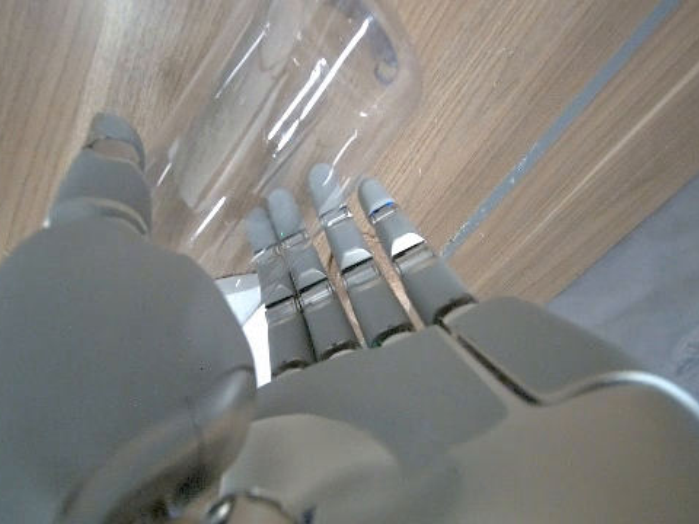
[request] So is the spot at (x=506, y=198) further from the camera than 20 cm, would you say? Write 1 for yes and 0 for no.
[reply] 1
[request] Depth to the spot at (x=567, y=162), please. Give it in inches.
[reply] Looks like 15 in.
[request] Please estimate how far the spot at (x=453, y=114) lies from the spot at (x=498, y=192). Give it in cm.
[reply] Looks like 11 cm.
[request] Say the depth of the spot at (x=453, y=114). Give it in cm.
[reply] Roughly 29 cm.
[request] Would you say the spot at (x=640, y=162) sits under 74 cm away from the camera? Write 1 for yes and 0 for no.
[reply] 1
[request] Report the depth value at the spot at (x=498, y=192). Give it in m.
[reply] It's roughly 0.37 m from the lens.
